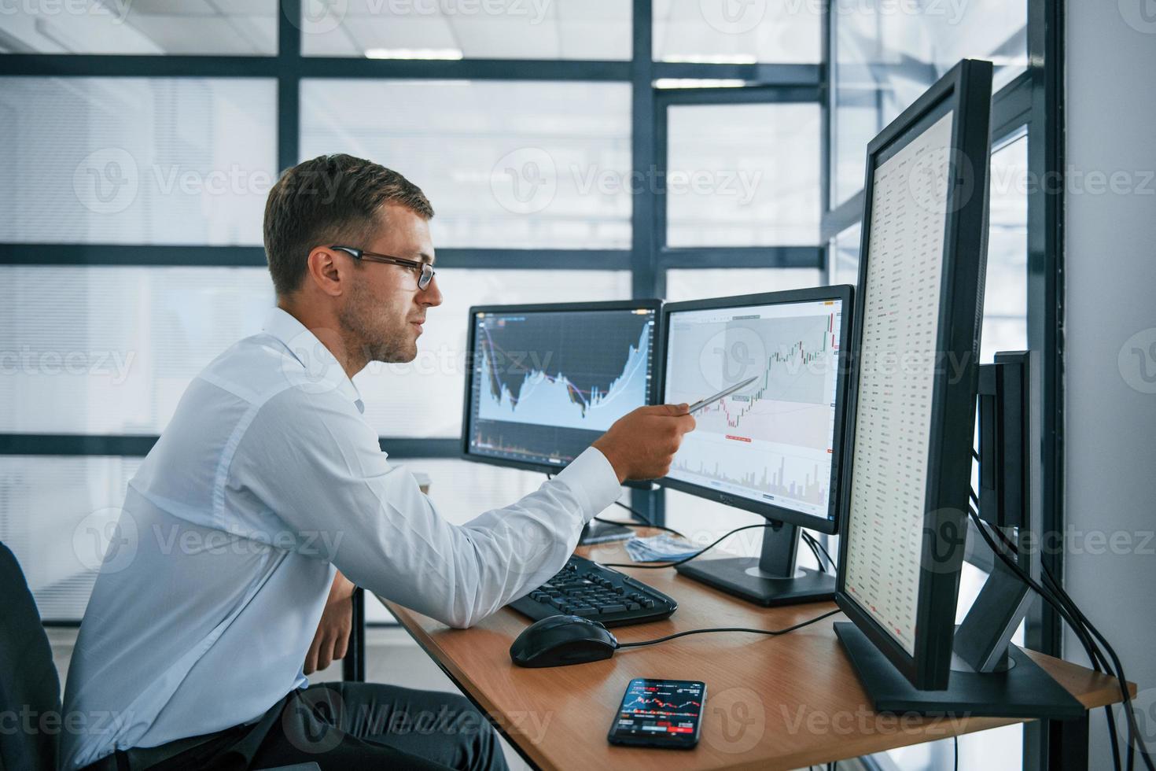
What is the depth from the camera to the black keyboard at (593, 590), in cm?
122.4
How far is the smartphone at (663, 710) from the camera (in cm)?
83.0
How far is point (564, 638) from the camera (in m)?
1.013
